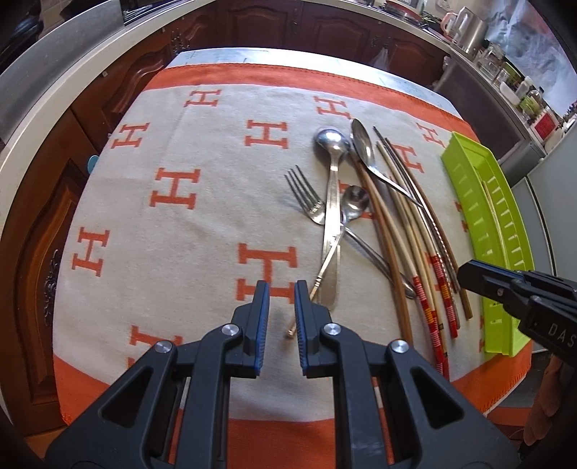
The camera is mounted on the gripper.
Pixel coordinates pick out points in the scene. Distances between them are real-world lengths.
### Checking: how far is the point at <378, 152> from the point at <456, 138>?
About 12.7 cm, straight-line.

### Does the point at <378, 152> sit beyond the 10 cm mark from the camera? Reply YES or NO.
YES

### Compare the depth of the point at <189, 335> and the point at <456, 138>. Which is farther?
My answer is the point at <456, 138>.

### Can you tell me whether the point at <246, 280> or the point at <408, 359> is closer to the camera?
The point at <408, 359> is nearer the lens.

